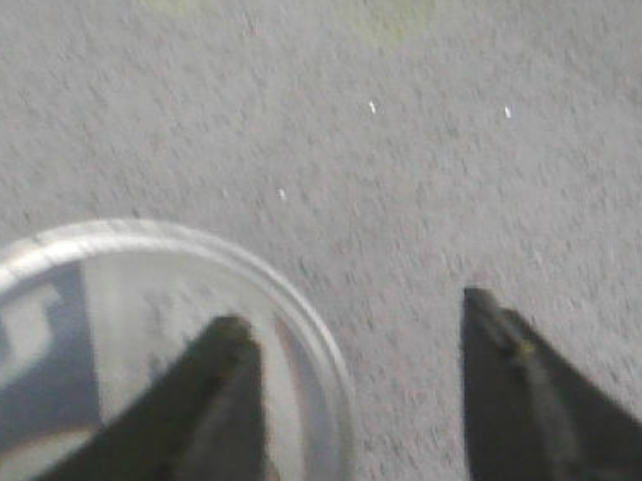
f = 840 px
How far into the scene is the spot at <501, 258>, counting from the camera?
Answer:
approx. 0.408 metres
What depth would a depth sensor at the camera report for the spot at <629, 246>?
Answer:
approx. 0.425 metres
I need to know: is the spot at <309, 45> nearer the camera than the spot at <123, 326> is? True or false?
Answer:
false
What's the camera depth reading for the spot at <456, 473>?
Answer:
approx. 0.358 metres
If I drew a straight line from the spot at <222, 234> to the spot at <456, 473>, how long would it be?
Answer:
approx. 0.146 metres
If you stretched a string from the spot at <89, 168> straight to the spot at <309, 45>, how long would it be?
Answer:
approx. 0.135 metres
